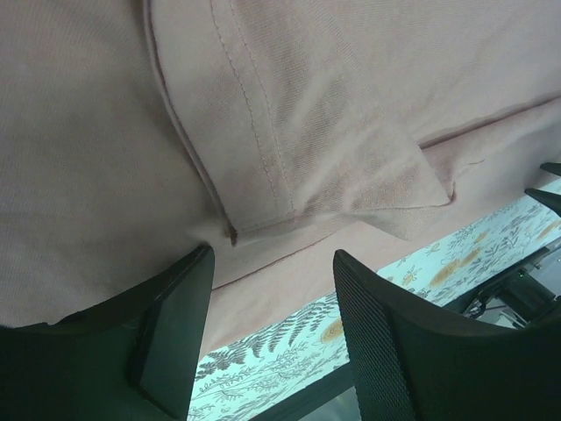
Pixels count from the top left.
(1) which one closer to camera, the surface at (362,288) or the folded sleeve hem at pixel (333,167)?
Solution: The surface at (362,288)
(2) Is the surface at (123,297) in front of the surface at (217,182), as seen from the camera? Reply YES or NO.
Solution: YES
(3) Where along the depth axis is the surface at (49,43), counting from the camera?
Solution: 8.0 cm
